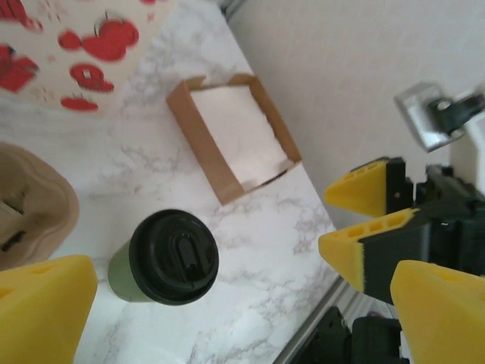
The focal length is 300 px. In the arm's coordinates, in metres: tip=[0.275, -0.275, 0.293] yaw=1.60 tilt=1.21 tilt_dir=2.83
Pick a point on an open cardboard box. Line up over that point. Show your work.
Open cardboard box: at (236, 141)
Spot straight below the gripper: (48, 331)
Error right in the image ≈ 0.192 m
Error up in the image ≈ 0.317 m
Image right, in the arm's axes = (cos(yaw), sin(yaw)) = (cos(1.60), sin(1.60)) = (-0.029, 1.000)
Image up, in the arm's axes = (-sin(yaw), cos(yaw)) = (-1.000, -0.029)
Move = error right · image right + error up · image up = 0.192 · (-0.029, 1.000) + 0.317 · (-1.000, -0.029) = (-0.323, 0.183) m
Target = tip + move = (0.275, -0.275) + (-0.323, 0.183) = (-0.048, -0.092) m
Length of the move = √((-0.323)² + 0.183²) = 0.371 m
Lined up to begin with (within 0.02 m)? 0.371 ≥ 0.02, so no
